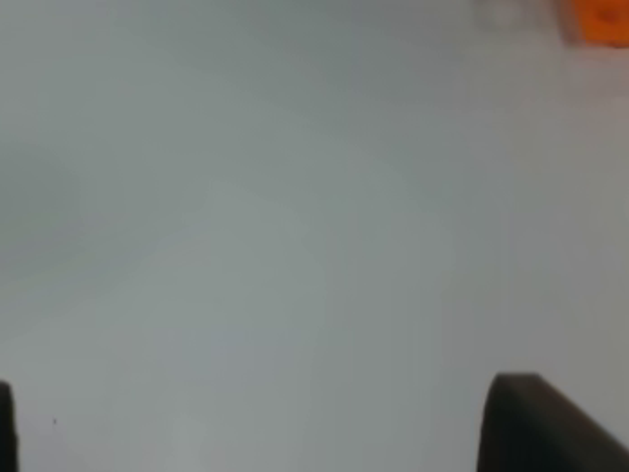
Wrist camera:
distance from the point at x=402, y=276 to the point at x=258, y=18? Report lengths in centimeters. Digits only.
13.0

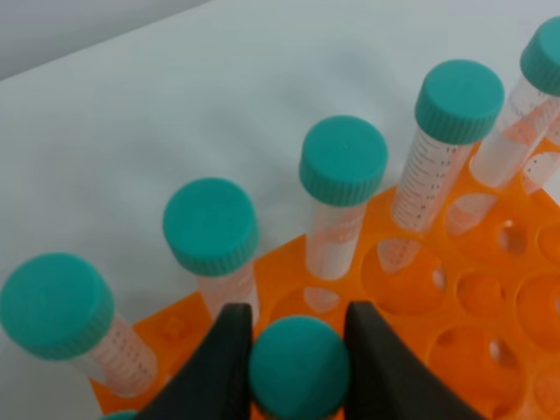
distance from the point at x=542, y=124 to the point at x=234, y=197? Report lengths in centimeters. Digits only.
10.3

